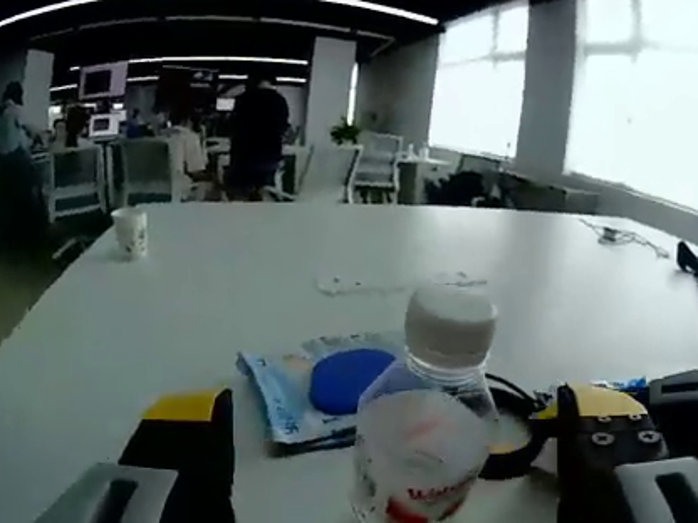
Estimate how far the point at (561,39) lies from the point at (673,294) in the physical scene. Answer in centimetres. That's roughly 287.5 centimetres.
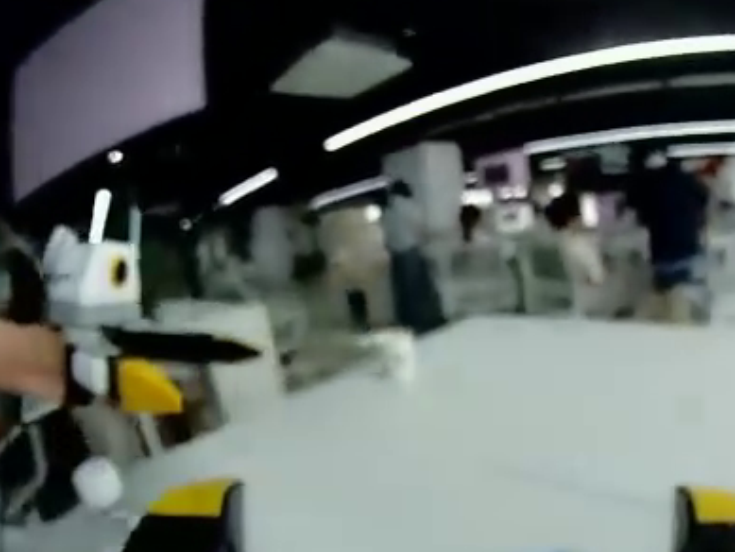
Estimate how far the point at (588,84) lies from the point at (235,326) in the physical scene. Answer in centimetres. That's roughly 449.7 centimetres.
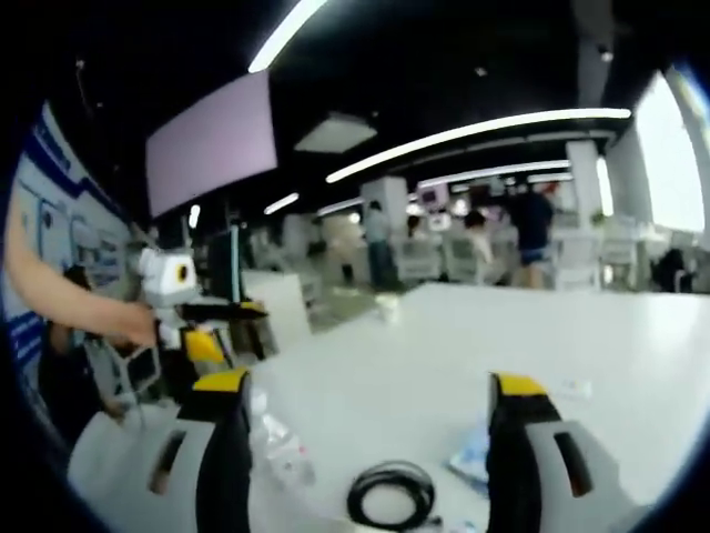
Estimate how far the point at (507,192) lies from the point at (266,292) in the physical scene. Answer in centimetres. That's roughly 313.7 centimetres.
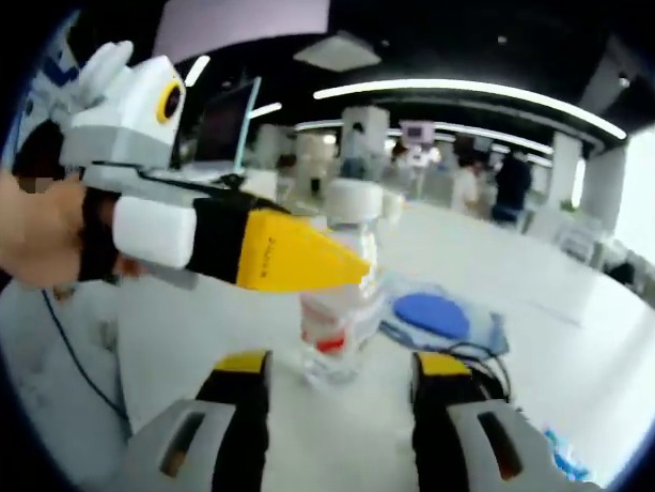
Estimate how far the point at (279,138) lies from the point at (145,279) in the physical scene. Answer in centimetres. That's roughly 488.4 centimetres.
